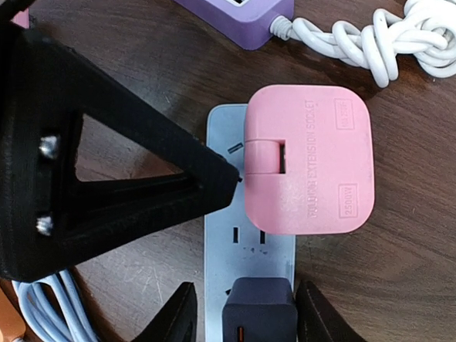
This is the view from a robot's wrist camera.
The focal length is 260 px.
Q1. Which side of centre, left or right, is the only one the pink plug near (308, 157) is absent from?
A1. left

Q2. To set a sponge in the opposite half of the image from the pink plug near (308, 157), should the robot put it in the right or left half?
A2. left

Q3. Assuming the pale blue strip near (250, 253) and the dark plug near (258, 311) were identical in real size, which would cover more pixels, the dark plug near (258, 311) or the pale blue strip near (250, 253)?
A3. the dark plug

Q4. If you index the photo as a matrix with rows counted from the top, does the pale blue strip near (250, 253) sit in a later row than the pink plug near (308, 157)?
A4. yes

